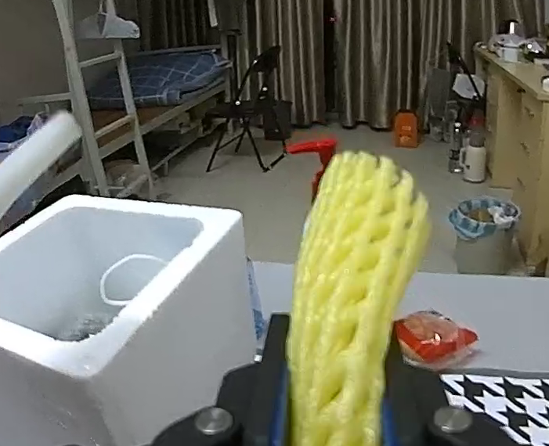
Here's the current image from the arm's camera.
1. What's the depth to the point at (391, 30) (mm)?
approximately 3404 mm
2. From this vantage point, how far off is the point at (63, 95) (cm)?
approximately 201.1 cm
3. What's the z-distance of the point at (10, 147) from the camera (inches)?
approximately 61.8 in
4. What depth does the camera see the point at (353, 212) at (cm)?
approximately 11.6 cm
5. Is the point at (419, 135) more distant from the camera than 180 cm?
yep
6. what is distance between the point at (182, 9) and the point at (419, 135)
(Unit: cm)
approximately 223.5 cm
